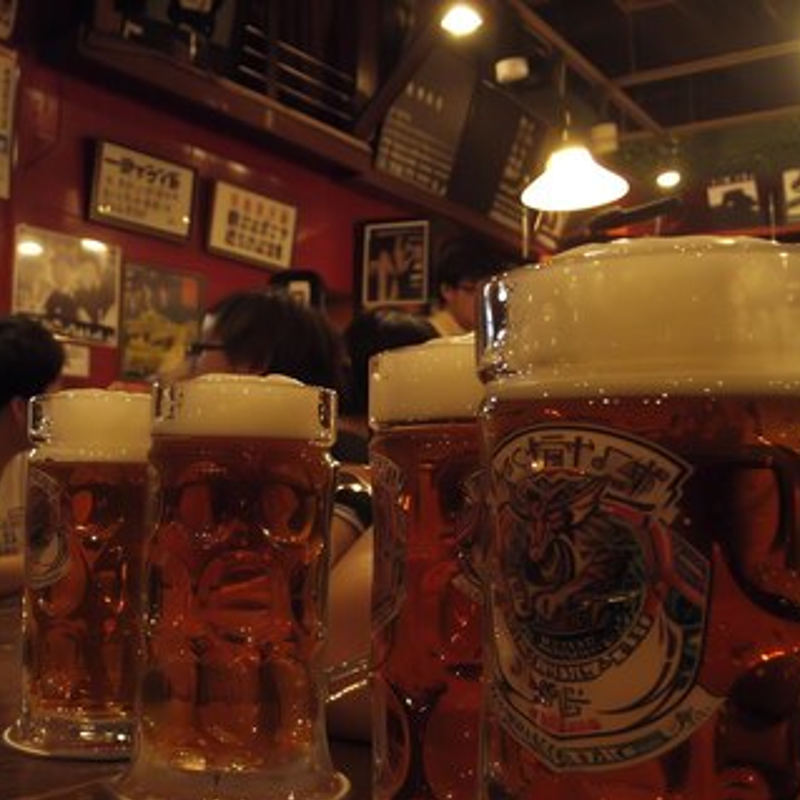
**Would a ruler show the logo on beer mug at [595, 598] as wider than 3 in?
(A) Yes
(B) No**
B

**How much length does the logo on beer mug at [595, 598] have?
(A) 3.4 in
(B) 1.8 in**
A

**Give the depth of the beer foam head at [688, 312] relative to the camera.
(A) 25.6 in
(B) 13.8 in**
B

